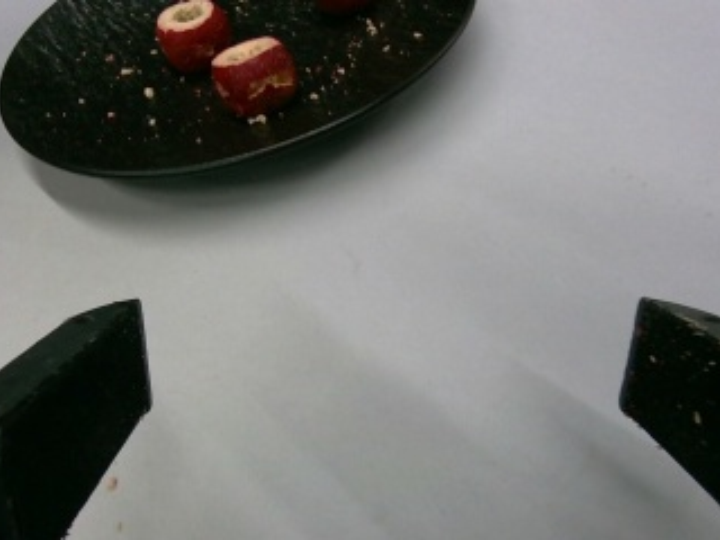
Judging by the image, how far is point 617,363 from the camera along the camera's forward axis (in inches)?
4.81

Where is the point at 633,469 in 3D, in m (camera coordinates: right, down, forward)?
(0.059, 0.043, 0.108)

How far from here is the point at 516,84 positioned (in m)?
0.188

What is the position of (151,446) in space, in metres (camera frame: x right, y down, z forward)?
(-0.054, 0.046, 0.125)

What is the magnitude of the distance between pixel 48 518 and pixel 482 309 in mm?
107

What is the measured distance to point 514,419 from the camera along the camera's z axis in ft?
0.385

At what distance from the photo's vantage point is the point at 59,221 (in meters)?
0.180

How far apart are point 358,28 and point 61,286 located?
6.04 inches

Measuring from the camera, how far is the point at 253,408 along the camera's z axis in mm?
128

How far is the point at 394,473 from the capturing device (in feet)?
0.374

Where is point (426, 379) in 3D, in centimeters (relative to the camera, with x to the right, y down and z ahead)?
(1.7, 2.8, 12.6)

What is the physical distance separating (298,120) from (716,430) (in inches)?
5.45

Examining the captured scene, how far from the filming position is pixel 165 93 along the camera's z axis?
200mm

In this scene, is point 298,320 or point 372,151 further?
point 372,151

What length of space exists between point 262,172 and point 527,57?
0.377 ft

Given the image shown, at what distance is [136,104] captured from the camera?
195 mm

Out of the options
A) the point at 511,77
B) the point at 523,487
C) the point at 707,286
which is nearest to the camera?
the point at 523,487

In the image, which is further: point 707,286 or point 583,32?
point 583,32

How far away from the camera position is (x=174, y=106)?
19.2cm

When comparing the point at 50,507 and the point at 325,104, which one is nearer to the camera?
the point at 50,507

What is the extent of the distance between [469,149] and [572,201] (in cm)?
3.9

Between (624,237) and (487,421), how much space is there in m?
0.069

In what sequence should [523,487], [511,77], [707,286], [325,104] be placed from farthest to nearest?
[511,77]
[325,104]
[707,286]
[523,487]
